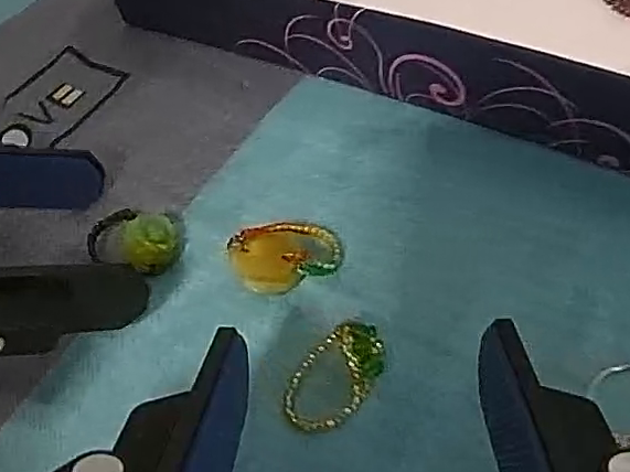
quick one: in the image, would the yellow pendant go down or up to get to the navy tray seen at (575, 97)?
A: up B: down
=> A
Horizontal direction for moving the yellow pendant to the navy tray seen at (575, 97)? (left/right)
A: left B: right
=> B
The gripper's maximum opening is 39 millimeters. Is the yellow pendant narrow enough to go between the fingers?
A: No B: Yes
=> B
